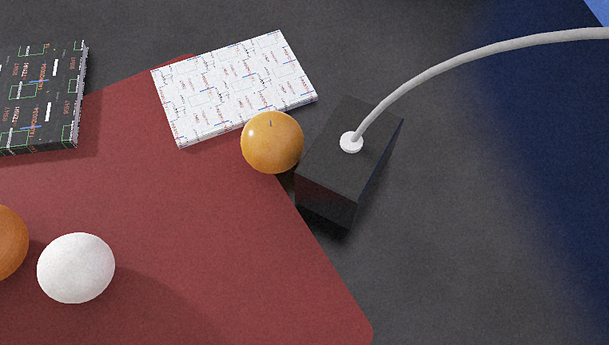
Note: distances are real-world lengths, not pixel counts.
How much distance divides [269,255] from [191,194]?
11.5 centimetres

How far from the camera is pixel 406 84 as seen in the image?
0.379 m

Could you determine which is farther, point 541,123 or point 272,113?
point 541,123

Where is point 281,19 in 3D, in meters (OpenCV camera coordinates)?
(-0.033, -0.219, 0.623)

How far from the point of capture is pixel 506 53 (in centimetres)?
59.4

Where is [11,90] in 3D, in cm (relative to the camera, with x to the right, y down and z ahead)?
(-36.6, -10.2, 53.6)

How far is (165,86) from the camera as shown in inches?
21.58

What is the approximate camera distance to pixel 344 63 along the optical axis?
0.584 meters

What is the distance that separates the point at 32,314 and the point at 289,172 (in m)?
0.299

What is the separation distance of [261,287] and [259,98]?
0.234 metres

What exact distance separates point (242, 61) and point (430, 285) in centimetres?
35.7

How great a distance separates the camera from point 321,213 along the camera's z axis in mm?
469

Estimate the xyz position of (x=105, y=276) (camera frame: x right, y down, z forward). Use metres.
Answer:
(-0.186, 0.097, 0.400)

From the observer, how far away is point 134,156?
1.669ft

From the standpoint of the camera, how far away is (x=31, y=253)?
0.450 m

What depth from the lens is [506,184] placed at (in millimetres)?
498

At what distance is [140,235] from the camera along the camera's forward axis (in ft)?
1.513

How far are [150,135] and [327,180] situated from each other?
241mm

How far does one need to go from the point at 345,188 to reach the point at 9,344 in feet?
1.160
